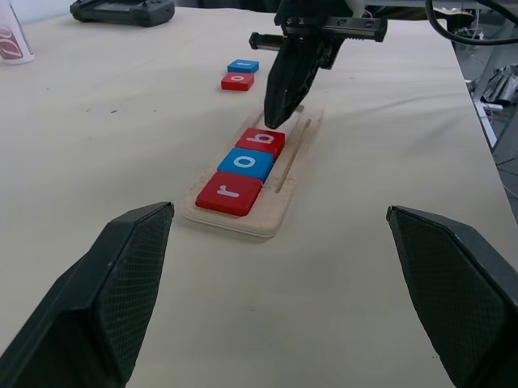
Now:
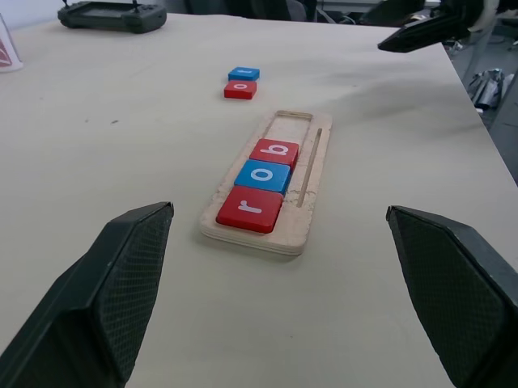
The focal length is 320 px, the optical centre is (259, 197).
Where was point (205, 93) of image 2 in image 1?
[203, 85]
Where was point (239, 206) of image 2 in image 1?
[218, 190]
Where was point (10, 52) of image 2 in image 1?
[22, 45]
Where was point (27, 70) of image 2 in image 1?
[37, 62]
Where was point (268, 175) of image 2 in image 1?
[250, 162]
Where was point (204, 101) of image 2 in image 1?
[201, 92]
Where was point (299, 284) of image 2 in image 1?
[266, 264]
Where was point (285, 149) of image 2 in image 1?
[271, 138]
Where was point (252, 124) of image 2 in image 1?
[245, 115]
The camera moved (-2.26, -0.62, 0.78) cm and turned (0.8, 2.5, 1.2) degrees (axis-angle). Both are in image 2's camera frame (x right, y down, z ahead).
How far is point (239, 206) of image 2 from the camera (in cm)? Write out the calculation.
In image 1: (218, 190)
Lens distortion: small
Without the rotation = (218, 190) rotated by (-0.8, -2.5, -1.2) degrees = (204, 195)
Disparity in x = 204 - 239 = -35 px
Pixels from centre = 204 - 259 = -55 px
Depth = (focal length · move right - pixels from centre · move ahead) / disparity = (320 · (-2.26) - (-55) · 0.78) / (-35) = (-723.2 - (-42.9)) / (-35) = -680.3 / (-35) = 19.4 cm
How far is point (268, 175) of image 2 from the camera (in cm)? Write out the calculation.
In image 1: (250, 162)
Lens distortion: small
Without the rotation = (250, 162) rotated by (-0.8, -2.5, -1.2) degrees = (235, 167)
Disparity in x = 235 - 268 = -33 px
Pixels from centre = 235 - 259 = -24 px
Depth = (focal length · move right - pixels from centre · move ahead) / disparity = (320 · (-2.26) - (-24) · 0.78) / (-33) = (-723.2 - (-18.72)) / (-33) = -704.48 / (-33) = 21.3 cm
